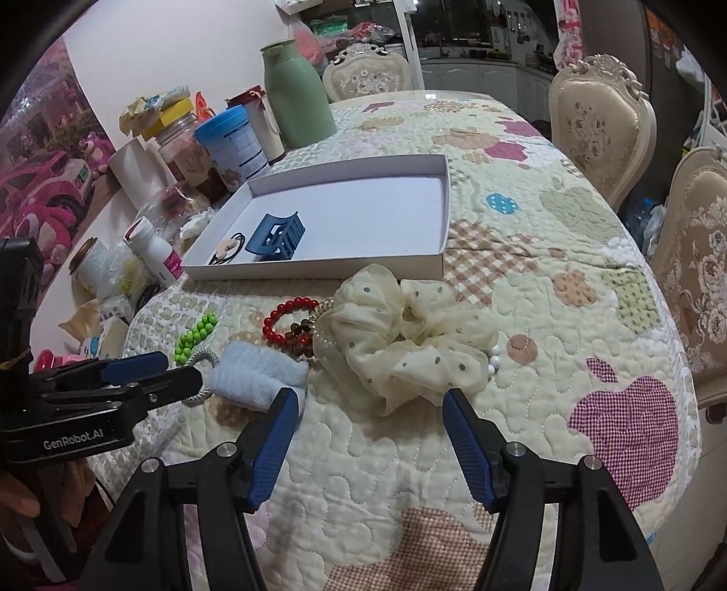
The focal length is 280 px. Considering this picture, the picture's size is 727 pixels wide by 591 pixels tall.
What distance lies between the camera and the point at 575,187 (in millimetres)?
282

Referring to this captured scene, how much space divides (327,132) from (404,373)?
614 millimetres

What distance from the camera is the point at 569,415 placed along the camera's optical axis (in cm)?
15.6

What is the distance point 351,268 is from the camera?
0.252 metres

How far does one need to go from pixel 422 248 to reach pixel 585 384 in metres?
0.197

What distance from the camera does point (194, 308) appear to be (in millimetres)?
310

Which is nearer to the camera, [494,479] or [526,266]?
[494,479]

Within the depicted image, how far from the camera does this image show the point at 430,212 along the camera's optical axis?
30.1cm

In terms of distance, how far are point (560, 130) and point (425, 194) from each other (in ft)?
2.684

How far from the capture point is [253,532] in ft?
0.516

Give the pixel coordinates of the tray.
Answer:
[318,272]

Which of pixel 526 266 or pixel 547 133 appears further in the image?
pixel 547 133

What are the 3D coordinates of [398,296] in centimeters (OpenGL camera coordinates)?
(2.3, 1.9, -19.4)

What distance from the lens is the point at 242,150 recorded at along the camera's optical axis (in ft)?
1.308

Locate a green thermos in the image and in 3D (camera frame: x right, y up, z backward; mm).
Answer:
(296, 100), at (-152, 482, -453)

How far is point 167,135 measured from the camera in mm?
355

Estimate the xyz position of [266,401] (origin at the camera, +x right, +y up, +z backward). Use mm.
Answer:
(-70, -55, -183)

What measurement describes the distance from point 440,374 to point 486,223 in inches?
7.85

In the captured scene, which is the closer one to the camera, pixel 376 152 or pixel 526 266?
pixel 526 266

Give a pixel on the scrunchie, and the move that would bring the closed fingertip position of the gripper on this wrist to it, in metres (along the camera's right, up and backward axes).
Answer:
[408, 345], offset (0.026, 0.022, -0.049)
